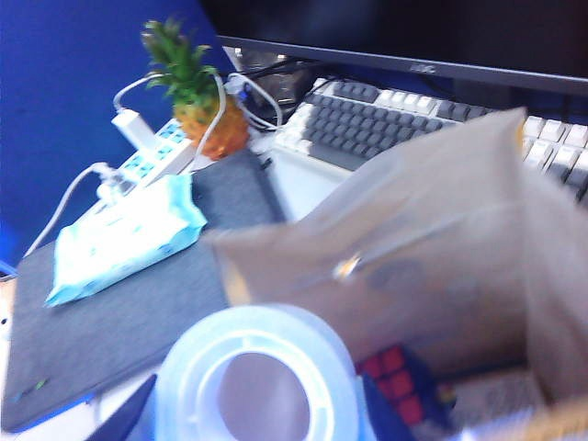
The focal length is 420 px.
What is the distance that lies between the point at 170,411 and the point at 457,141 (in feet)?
0.479

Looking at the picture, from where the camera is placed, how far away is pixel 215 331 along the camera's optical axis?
0.114 m

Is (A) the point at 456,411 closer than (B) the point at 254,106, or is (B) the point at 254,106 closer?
(A) the point at 456,411

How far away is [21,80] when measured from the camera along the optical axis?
1.955 ft

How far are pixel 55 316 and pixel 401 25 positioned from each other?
0.566 metres

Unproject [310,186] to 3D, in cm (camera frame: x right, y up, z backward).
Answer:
(1.7, 4.6, -59.4)

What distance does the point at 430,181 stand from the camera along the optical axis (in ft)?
0.620

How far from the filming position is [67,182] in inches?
27.56

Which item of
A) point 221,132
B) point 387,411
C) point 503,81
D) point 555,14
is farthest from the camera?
point 221,132

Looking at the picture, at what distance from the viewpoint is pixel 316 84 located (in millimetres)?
652

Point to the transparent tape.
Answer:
[256,382]

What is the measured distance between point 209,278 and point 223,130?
24.4 cm

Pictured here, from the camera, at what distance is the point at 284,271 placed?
0.218 metres

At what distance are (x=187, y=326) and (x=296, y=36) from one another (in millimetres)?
355

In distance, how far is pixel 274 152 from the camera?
0.659 m

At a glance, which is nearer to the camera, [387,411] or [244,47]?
[387,411]

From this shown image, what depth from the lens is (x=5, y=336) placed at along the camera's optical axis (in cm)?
63.0

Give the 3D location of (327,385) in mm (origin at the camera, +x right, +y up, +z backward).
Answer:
(7, -43, -109)
